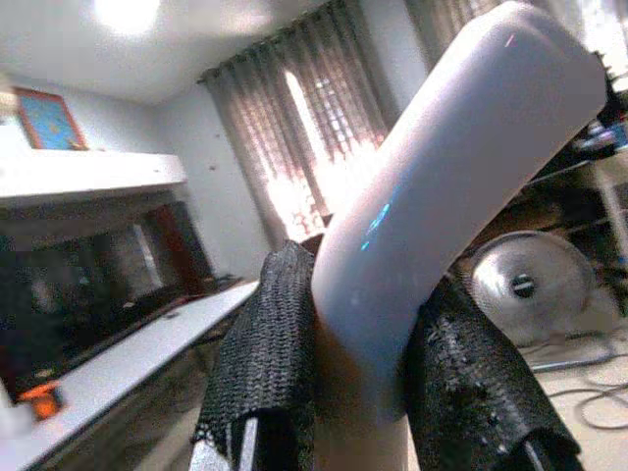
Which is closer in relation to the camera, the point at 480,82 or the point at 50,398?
the point at 480,82

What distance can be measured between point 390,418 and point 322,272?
30mm

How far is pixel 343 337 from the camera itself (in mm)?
68

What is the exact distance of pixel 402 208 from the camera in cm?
6.4

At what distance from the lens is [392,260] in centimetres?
6.5

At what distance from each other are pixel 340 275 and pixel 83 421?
1.03m

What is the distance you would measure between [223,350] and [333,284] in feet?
0.07

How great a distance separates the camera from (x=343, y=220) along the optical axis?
2.79 inches

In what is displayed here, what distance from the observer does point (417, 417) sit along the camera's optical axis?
0.205 feet

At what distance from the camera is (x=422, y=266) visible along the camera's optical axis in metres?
0.07

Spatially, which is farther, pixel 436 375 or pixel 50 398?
pixel 50 398

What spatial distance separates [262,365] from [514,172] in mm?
51

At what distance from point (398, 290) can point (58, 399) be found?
1.23 metres

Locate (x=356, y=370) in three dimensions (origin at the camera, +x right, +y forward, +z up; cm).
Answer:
(0.7, 6.9, -2.4)

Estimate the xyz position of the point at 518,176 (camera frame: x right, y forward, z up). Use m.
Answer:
(0.035, 0.068, 0.009)

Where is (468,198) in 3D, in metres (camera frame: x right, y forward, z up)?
(0.025, 0.065, 0.005)

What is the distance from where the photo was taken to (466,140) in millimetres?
63

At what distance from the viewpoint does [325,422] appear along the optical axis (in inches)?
2.91

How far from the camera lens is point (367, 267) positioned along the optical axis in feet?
0.21
